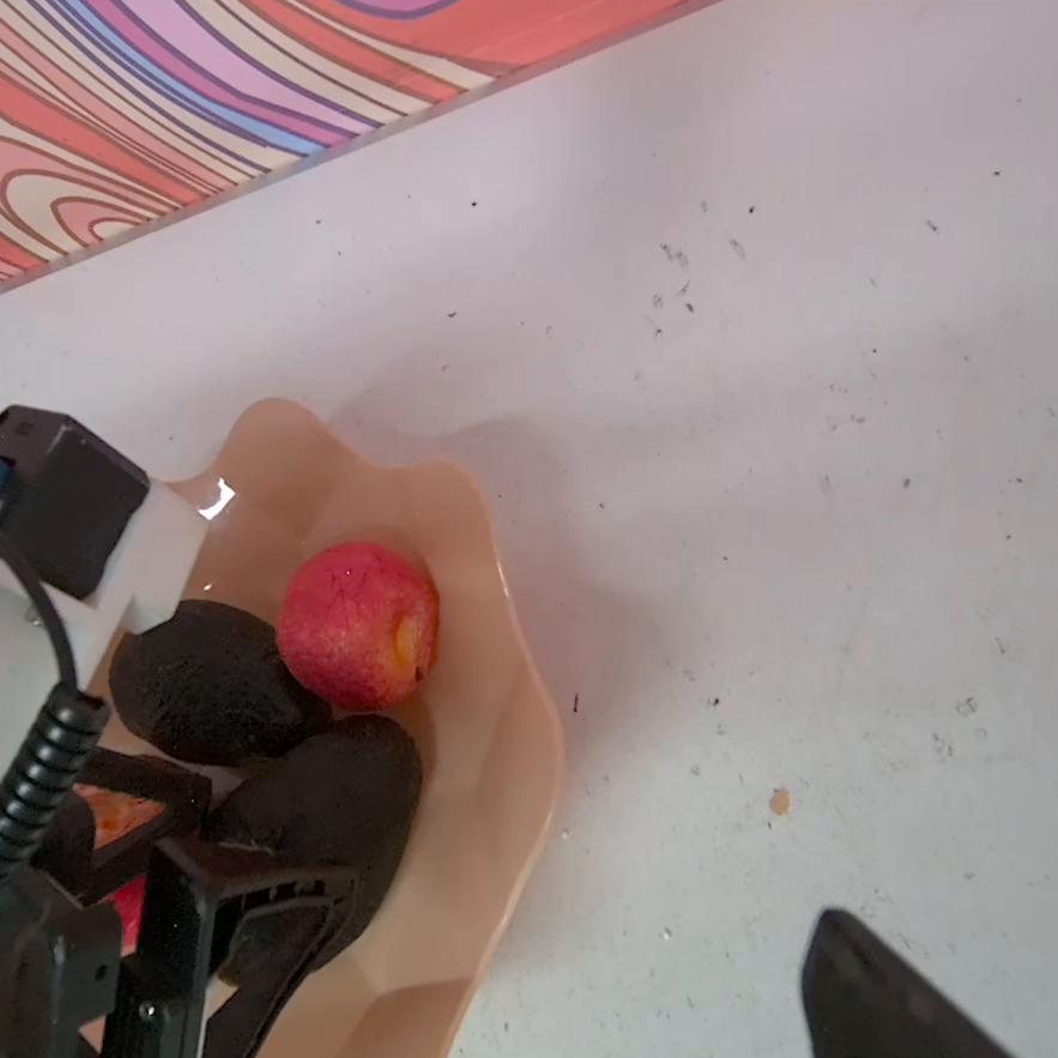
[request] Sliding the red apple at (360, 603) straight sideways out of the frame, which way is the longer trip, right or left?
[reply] Right.
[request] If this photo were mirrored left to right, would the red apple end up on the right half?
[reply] Yes.
